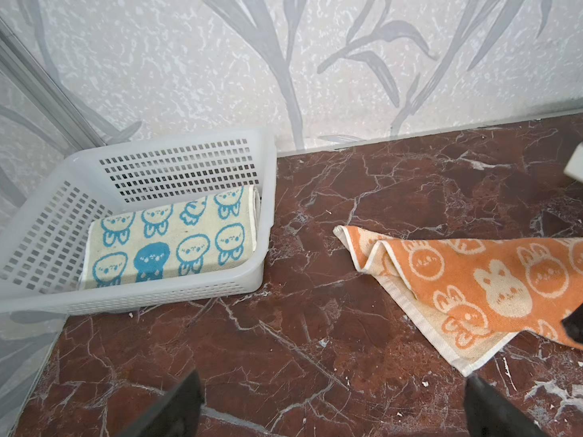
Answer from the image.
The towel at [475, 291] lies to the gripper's right.
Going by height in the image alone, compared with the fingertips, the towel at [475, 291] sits higher.
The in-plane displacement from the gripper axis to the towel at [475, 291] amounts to 18 centimetres to the right and 12 centimetres down.
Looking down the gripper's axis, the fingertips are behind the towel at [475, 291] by 21 centimetres.
